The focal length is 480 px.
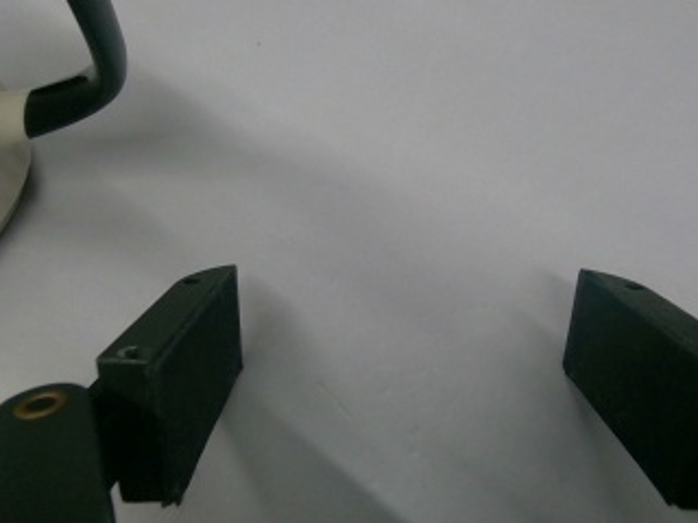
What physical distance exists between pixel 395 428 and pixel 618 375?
0.043 metres

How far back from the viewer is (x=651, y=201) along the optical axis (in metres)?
0.123

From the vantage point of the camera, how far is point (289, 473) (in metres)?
0.092

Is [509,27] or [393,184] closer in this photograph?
[393,184]

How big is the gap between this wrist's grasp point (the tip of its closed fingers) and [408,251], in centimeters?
1.1

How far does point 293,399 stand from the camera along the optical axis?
0.325 feet

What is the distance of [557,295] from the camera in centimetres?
11.0

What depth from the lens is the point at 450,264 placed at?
114 mm

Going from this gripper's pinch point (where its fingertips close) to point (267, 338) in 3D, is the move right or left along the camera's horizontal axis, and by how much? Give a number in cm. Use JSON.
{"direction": "left", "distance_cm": 2.9}

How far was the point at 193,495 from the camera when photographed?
0.296ft

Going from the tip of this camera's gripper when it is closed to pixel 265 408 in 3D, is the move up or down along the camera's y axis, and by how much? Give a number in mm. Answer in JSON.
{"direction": "down", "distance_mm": 24}

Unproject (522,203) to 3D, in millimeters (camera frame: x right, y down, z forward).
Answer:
(46, -15, 123)

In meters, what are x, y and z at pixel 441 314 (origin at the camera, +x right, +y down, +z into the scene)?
(0.021, 0.012, 0.108)

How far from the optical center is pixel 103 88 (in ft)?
0.324

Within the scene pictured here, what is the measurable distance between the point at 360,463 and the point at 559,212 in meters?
0.080

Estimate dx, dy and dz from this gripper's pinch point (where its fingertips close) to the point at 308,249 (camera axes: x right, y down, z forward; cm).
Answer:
(-2.1, -0.9, 0.5)

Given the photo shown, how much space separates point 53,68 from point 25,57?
12 mm

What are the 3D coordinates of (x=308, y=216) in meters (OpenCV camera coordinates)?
(-0.010, -0.011, 0.122)

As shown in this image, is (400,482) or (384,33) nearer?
(400,482)

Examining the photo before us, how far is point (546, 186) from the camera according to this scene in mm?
126

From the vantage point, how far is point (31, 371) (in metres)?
0.103

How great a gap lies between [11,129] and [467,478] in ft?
0.393

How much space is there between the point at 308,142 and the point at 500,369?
0.261ft

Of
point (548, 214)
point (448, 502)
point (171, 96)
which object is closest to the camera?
point (448, 502)

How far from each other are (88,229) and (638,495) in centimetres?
13.6

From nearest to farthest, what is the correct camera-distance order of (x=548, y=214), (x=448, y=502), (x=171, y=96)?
1. (x=448, y=502)
2. (x=548, y=214)
3. (x=171, y=96)

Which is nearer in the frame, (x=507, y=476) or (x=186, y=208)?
(x=507, y=476)
